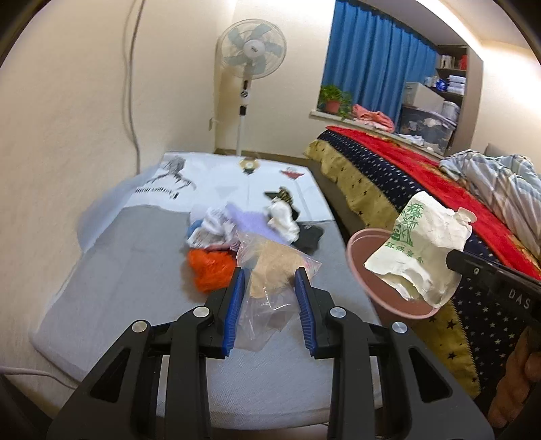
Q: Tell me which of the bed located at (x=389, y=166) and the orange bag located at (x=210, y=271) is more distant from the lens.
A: The bed
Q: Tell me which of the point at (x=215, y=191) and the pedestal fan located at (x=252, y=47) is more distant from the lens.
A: The pedestal fan located at (x=252, y=47)
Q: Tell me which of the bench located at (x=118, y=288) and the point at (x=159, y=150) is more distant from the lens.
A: The point at (x=159, y=150)
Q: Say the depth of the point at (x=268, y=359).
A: 19.1 cm
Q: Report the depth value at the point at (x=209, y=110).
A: 115.4 cm
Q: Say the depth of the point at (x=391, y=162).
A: 58.8 cm
